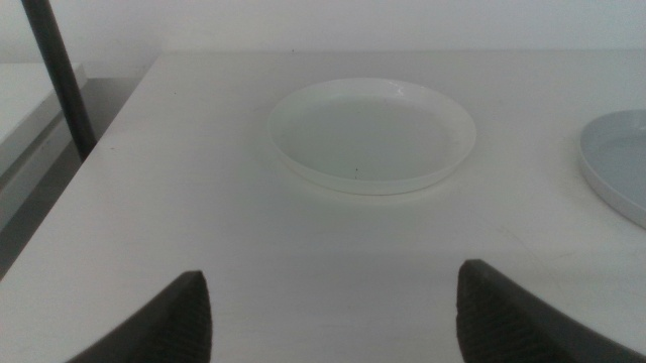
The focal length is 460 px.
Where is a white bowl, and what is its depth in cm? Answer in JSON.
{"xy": [373, 136], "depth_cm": 42.0}
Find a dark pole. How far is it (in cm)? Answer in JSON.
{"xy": [71, 90], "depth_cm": 38.8}
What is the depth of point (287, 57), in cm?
58.7
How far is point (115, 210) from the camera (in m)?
0.341
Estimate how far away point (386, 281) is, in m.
0.282
